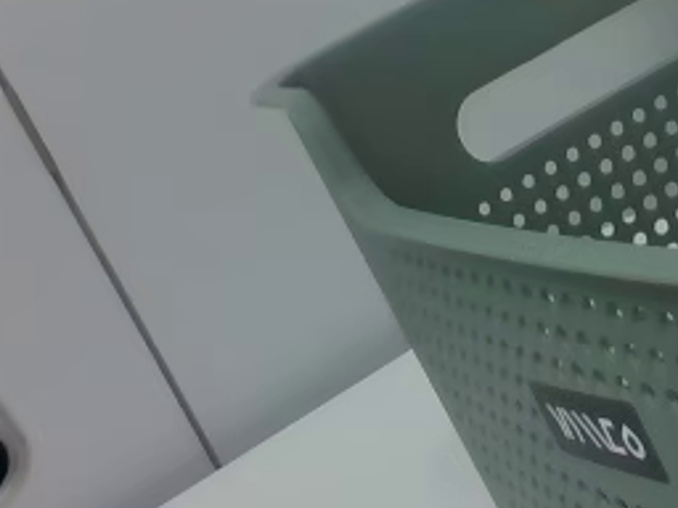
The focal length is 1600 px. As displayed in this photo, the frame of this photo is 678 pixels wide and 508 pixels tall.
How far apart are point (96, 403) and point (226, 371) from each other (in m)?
0.07

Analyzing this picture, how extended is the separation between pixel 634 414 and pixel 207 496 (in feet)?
1.49

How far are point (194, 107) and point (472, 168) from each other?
28.1cm

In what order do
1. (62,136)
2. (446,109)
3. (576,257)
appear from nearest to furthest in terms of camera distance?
(576,257) < (446,109) < (62,136)

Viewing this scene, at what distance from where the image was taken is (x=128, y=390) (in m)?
0.81

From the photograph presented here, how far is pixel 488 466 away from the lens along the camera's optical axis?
49.7cm

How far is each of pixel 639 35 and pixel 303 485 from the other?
0.32 m

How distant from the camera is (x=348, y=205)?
17.77 inches

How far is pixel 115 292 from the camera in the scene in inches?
31.65

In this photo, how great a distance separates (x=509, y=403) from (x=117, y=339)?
15.90 inches

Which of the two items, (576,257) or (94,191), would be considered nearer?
(576,257)

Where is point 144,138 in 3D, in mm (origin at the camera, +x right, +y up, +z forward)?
(-94, 56, 798)

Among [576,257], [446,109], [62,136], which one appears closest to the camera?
[576,257]

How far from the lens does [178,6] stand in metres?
0.80

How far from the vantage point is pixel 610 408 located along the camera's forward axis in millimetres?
368

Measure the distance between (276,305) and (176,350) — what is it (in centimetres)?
5.5

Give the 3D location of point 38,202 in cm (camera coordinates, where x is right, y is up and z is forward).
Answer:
(-14.1, 2.5, 78.5)

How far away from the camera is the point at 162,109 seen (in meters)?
0.80

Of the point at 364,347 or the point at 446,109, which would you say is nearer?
the point at 446,109

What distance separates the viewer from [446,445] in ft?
2.29

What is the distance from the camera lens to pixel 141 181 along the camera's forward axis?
2.627ft

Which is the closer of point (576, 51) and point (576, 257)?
point (576, 257)

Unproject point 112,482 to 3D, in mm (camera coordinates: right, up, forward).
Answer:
(-110, -113, 816)
